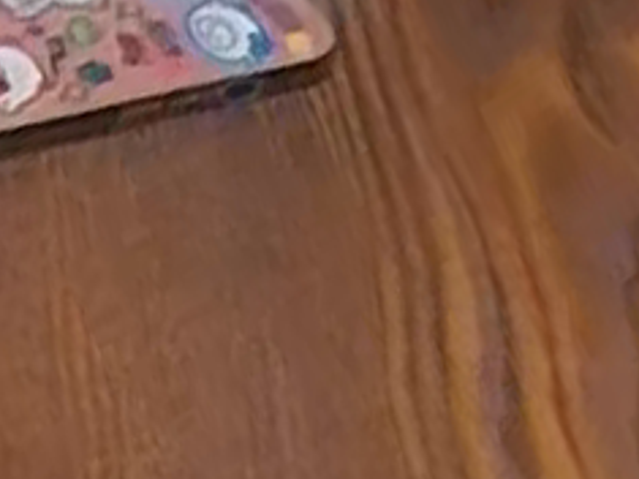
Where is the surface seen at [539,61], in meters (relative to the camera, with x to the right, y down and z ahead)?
(0.056, -0.046, 0.451)

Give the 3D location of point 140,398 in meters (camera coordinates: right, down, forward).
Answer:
(-0.036, 0.032, 0.354)

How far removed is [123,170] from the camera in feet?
1.315

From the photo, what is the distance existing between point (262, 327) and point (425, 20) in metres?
0.118

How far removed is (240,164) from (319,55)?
0.039 meters

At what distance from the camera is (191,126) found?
0.413 meters

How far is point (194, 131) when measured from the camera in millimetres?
412

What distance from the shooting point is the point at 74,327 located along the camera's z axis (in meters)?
0.361

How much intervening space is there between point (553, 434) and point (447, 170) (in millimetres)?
77

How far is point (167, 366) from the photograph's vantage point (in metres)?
0.362

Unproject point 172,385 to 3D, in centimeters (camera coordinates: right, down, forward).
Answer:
(-3.0, 3.0, 35.9)

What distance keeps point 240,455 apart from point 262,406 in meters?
0.013

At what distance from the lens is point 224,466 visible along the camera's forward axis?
34.5 cm

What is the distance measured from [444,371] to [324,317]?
0.092ft

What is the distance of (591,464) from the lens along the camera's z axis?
359 millimetres

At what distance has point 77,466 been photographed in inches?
13.30

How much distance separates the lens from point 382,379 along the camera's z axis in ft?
1.201
